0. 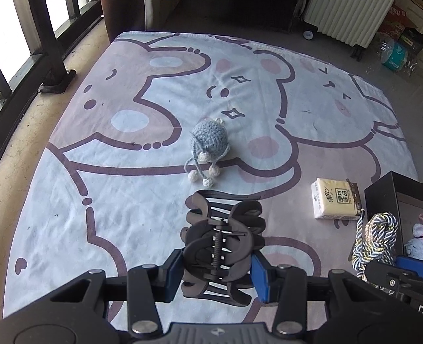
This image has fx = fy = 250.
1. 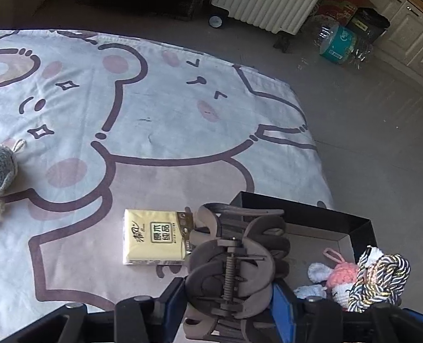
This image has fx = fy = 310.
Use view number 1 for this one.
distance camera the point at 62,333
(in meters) Somewhere near 0.077 m.
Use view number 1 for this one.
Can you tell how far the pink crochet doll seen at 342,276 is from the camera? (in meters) It's roughly 0.325 m from the lens.
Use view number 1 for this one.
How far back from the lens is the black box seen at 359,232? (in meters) Somewhere near 0.382 m.
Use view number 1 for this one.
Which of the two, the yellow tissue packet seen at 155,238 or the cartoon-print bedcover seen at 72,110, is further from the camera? The cartoon-print bedcover is further away.
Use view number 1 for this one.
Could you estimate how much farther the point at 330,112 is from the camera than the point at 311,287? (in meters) Roughly 0.666 m farther from the camera.
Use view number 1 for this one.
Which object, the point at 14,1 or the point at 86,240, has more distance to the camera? The point at 14,1 is further away.
